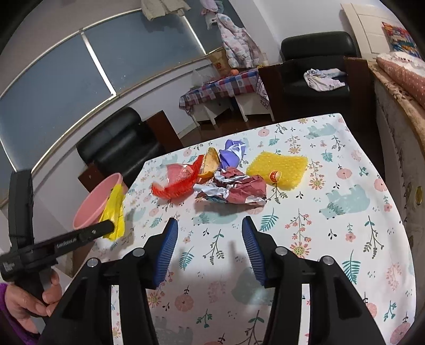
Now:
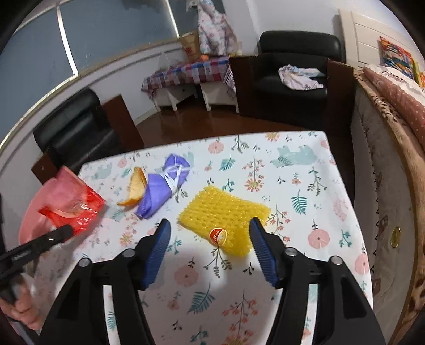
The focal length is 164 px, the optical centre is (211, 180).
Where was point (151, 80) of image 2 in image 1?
[187, 96]
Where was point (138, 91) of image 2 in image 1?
[177, 108]
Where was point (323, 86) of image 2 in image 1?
[344, 84]
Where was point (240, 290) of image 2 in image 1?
[296, 209]
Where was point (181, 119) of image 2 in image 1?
[220, 132]
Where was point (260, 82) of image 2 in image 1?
[289, 88]
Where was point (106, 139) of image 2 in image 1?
[153, 151]
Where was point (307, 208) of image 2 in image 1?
[333, 158]
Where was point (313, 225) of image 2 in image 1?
[339, 166]
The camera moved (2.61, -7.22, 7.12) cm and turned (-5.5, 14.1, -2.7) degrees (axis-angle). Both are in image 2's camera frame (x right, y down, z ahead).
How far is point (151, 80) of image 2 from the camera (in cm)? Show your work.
Match in image 1: (187, 96)
Lens distortion: too large to triangulate
Depth ≈ 162.2 cm
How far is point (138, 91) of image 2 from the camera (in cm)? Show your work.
Match in image 1: (177, 108)
Lens distortion: too large to triangulate
Depth ≈ 171.2 cm
